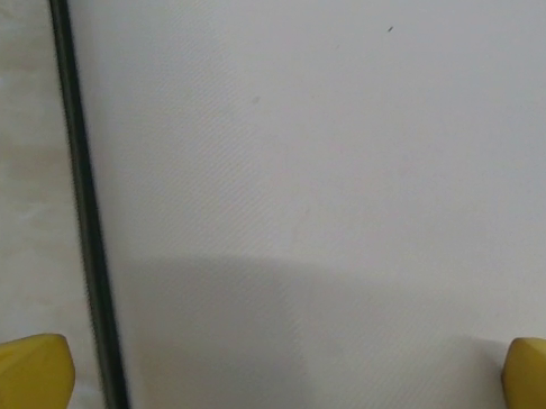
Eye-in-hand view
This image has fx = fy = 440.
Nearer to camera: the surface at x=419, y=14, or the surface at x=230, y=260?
The surface at x=230, y=260
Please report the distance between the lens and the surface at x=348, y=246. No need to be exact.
12 centimeters
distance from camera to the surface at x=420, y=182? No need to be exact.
12 centimeters
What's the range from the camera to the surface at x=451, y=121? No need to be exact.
13 centimeters
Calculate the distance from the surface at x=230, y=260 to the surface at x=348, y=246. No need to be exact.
3 centimeters
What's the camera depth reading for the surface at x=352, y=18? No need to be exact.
14 centimeters
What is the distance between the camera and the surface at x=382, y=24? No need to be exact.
14 centimeters
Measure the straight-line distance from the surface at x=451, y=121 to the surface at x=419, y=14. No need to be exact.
4 centimeters
